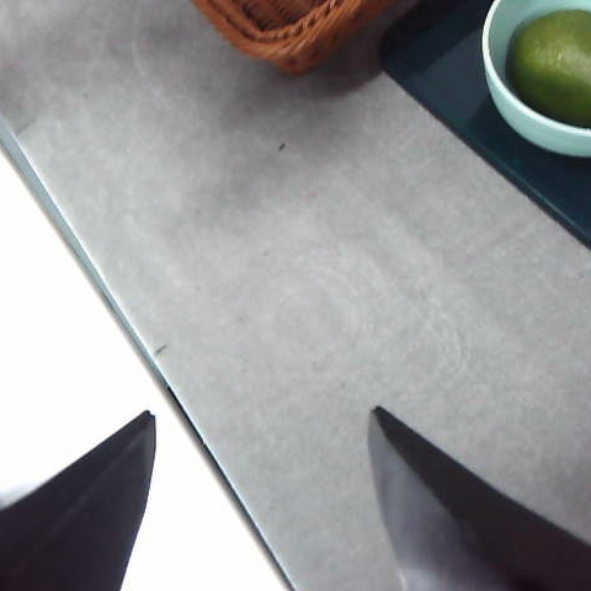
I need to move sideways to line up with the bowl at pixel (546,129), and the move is 148 millimeters to the right.
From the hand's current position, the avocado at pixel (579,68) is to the right.
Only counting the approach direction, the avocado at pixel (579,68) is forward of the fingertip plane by 209 millimeters.
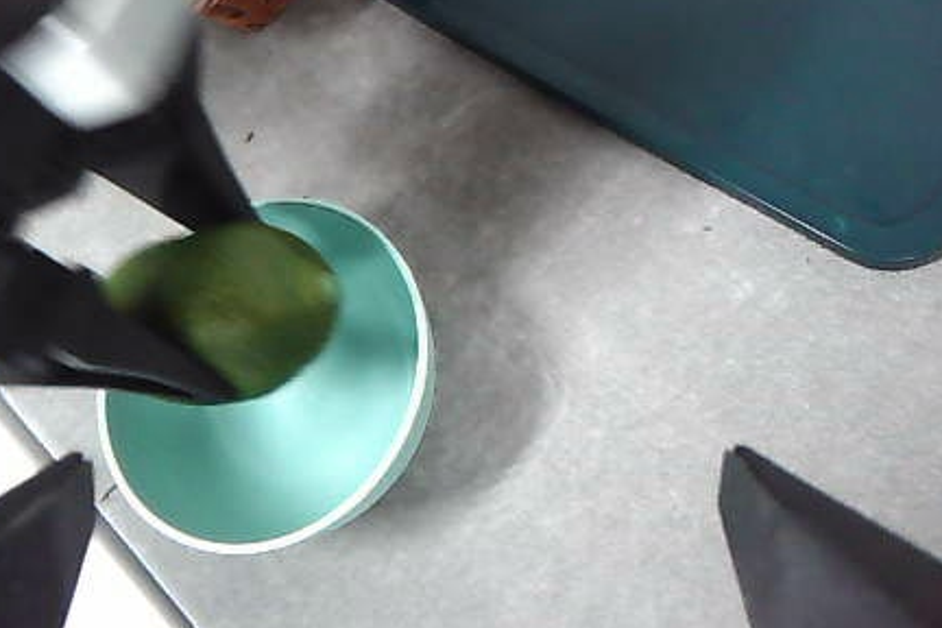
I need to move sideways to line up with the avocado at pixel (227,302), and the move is 50 millimeters to the left.
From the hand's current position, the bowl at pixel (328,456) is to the left.
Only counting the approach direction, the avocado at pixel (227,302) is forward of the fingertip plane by 141 millimeters.
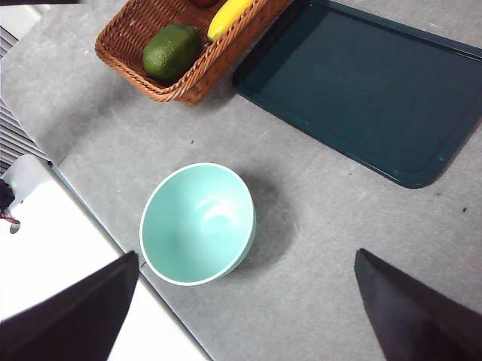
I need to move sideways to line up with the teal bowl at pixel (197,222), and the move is 56 millimeters to the left.
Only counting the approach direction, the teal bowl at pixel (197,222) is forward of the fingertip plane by 234 millimeters.
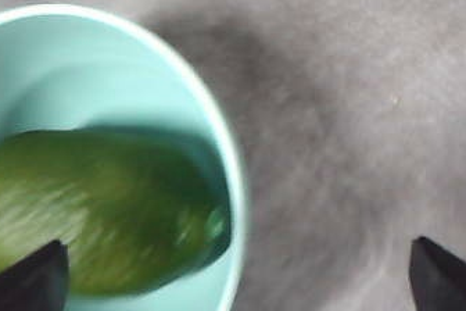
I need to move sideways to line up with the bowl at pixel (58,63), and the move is 61 millimeters to the left.
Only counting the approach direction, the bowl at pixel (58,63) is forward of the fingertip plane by 99 millimeters.
